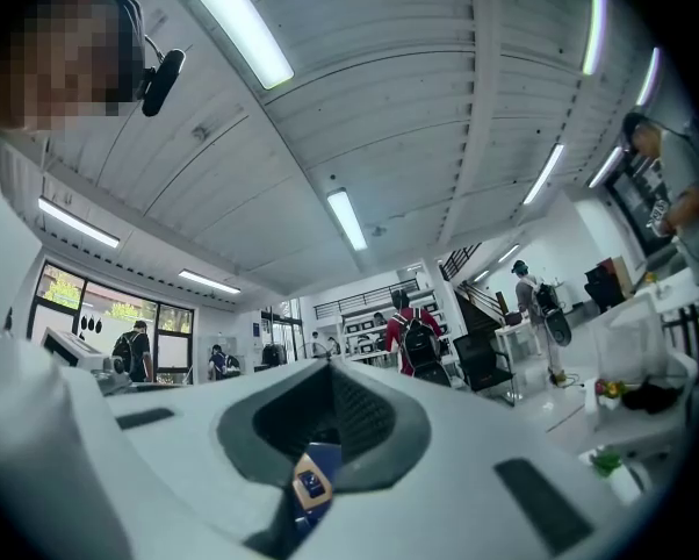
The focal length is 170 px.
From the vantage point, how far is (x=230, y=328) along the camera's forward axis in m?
4.04

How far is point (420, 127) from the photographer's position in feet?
4.39

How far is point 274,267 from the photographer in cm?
313.1

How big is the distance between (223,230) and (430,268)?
3702mm

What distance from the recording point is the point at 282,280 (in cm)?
368.8

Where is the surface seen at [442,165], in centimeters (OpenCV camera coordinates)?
(117.4, -138.3, 181.3)

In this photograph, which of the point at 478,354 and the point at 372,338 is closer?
the point at 478,354

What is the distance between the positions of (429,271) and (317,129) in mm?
3164

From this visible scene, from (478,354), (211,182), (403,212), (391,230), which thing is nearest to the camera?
(211,182)

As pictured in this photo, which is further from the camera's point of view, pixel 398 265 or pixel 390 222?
pixel 398 265

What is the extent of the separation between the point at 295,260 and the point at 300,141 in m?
2.10

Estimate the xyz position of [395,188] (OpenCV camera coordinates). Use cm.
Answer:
(59.7, -114.7, 205.5)

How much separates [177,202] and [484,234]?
531.0 cm

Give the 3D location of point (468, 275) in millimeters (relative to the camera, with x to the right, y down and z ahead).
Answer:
(3663, -108, 4925)

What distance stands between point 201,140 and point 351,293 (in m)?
4.76

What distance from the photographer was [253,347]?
442.3 cm

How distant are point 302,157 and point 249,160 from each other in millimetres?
505

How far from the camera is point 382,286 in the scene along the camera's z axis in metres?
5.24

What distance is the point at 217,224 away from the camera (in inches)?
71.34

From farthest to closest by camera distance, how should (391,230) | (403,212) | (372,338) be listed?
(372,338), (391,230), (403,212)

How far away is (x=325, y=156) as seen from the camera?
1.47m

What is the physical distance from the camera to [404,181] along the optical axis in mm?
1977

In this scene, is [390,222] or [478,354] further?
[390,222]
